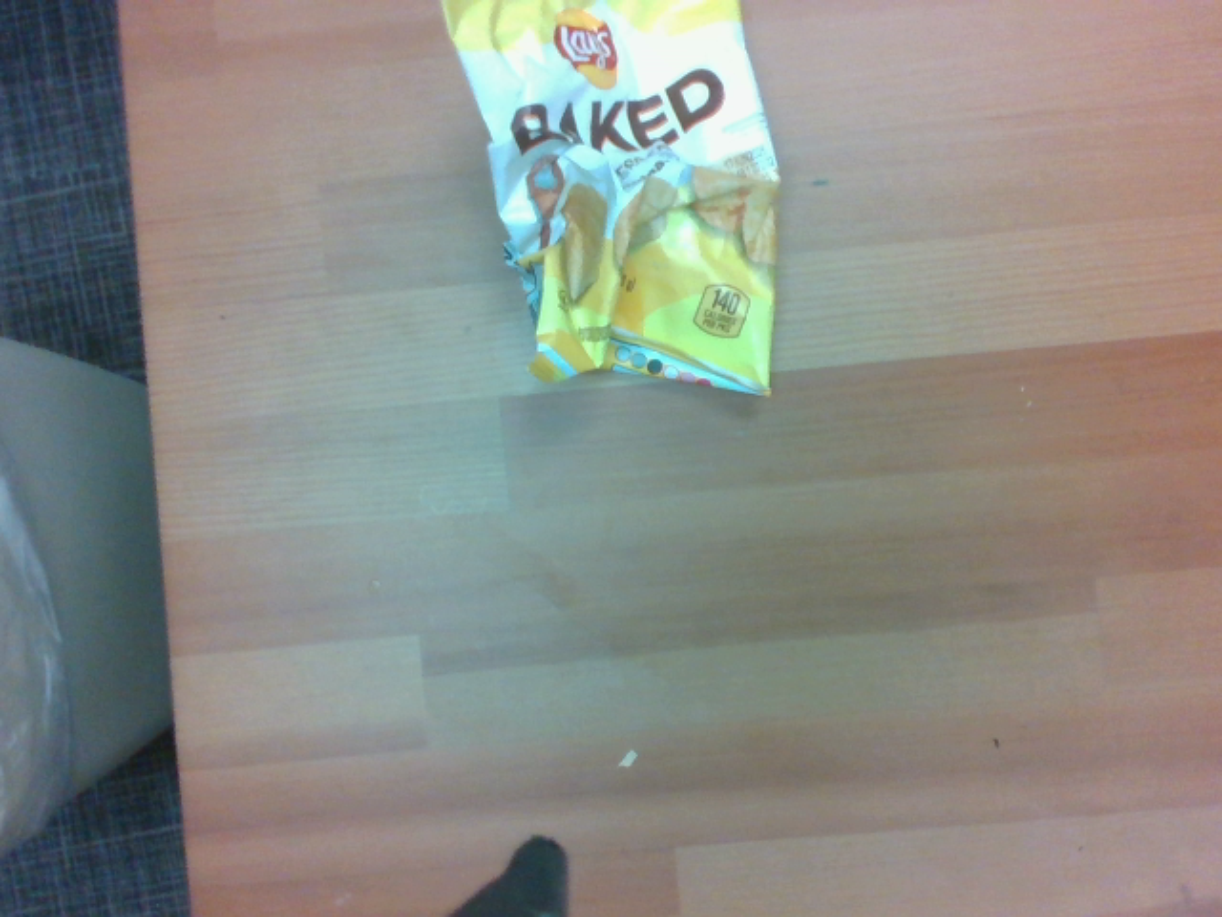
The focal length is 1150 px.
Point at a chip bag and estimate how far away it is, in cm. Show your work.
Location: (631, 151)
Edge pixels: (497, 196), (776, 196)
Size in pixels = 776 - 497 = 279 px
Actual size ~ 10.0 cm
Distance from the camera = focal length * actual size / size in pixels = 1150 * 10.0 / 279 = 41.2 cm
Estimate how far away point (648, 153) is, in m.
0.398
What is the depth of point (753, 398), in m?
0.423
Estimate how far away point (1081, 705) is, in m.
0.422
